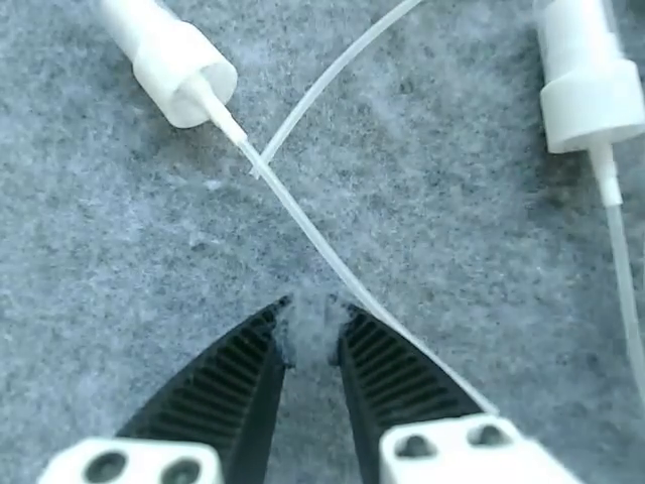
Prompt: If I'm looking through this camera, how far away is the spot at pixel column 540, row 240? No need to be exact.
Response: approximately 0.13 meters

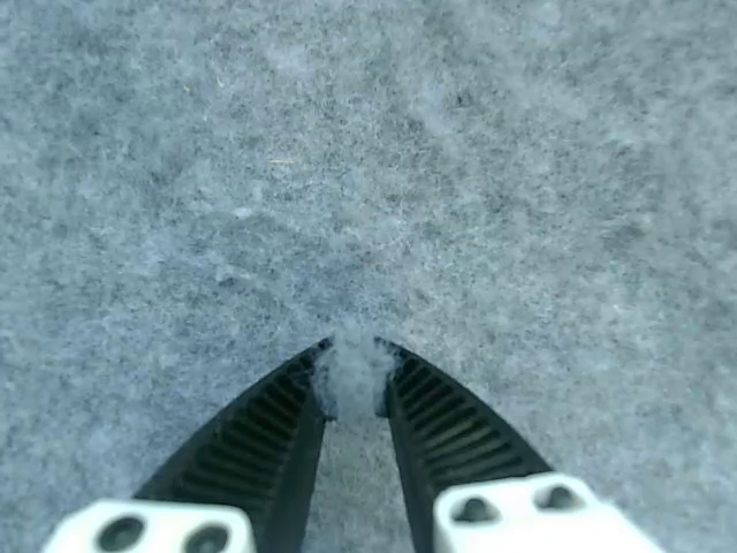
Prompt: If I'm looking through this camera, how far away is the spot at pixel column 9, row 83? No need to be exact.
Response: approximately 0.14 meters

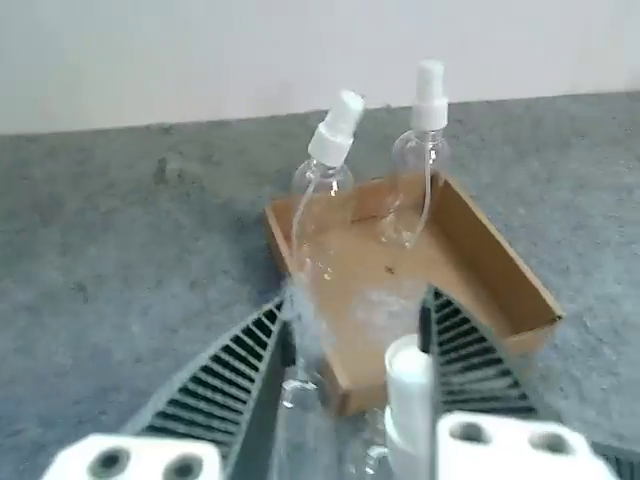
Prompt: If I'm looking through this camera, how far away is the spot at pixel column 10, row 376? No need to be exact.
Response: approximately 0.27 meters

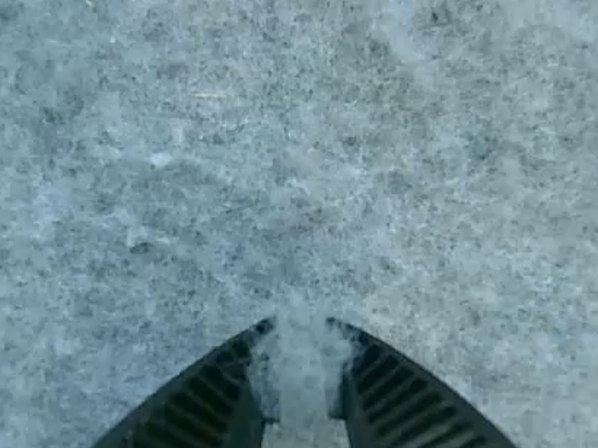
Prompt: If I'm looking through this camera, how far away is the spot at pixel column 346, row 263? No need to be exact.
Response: approximately 0.13 meters

